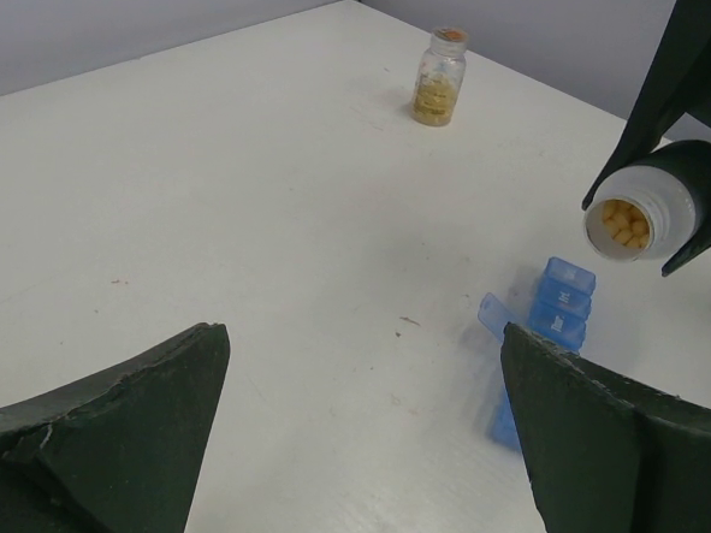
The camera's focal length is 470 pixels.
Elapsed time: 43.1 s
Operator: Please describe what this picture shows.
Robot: A white tabletop holds a blue pill organizer and a clear jar with yellowish contents, while a dark gripper holds an open white bottle of pale yellow pieces above it.
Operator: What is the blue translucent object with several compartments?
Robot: A pill organizer
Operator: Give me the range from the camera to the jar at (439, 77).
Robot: 20.3 in
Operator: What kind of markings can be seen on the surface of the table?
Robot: Small reddish-brown marks and faint scratches
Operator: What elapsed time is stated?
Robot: The stated elapsed time is 43.1 seconds.
